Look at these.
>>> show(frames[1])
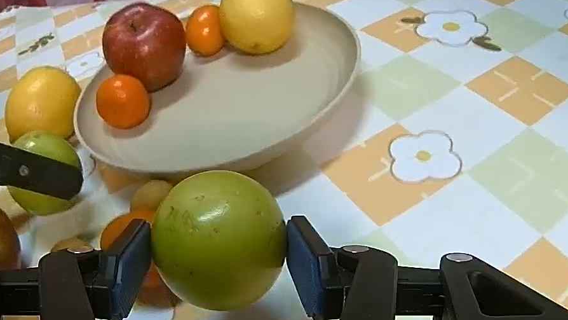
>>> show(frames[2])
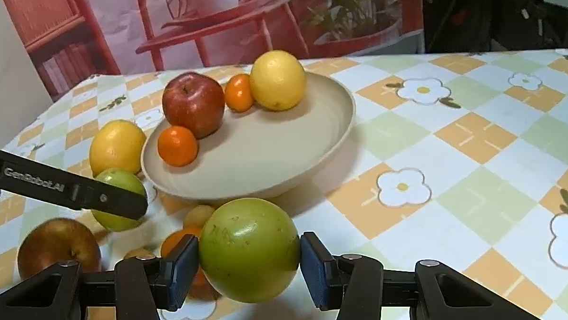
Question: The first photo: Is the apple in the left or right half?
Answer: left

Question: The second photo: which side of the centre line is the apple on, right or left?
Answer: left

